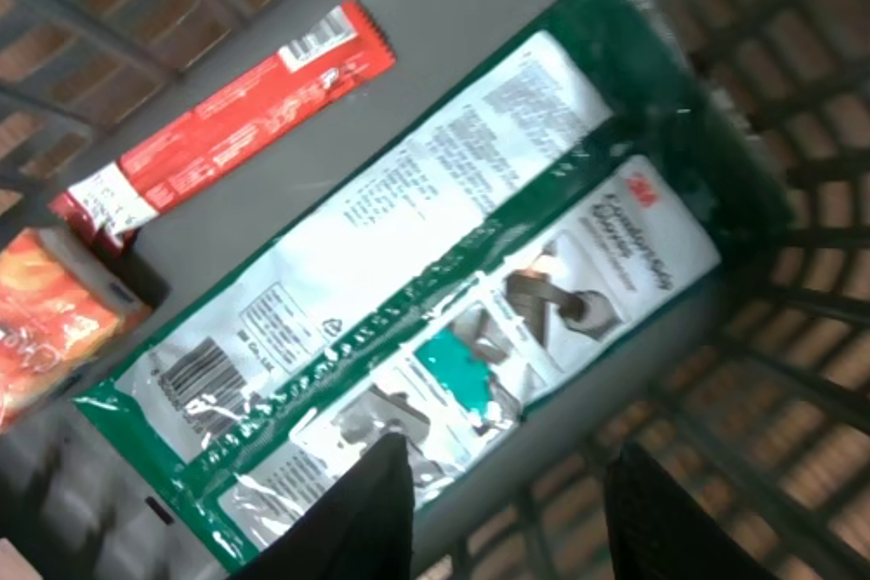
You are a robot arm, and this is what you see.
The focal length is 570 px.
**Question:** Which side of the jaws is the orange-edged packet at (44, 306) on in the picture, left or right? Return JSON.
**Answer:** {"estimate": "left"}

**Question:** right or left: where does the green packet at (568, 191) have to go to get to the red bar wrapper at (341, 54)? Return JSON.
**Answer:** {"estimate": "left"}

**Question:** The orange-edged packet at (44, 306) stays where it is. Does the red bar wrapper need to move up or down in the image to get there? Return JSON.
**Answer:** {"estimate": "down"}

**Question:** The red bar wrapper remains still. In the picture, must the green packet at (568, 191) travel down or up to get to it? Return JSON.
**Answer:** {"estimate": "up"}

